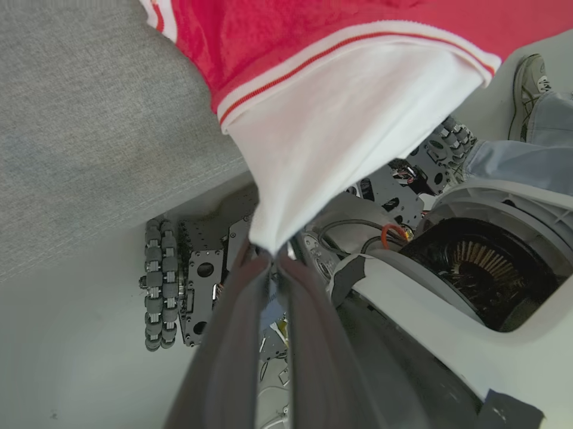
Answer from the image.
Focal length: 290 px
Comparing how far pixel x=222, y=165 and pixel x=68, y=190 are from the camera, the nearer is pixel x=68, y=190.
In the comparison between pixel x=110, y=18 and pixel x=144, y=86, the closer to the camera is pixel x=110, y=18.
Of pixel x=128, y=64 and pixel x=122, y=180, nearest the camera position is pixel x=128, y=64.
Pixel x=42, y=222 appears at a camera distance of 16.8 centimetres.
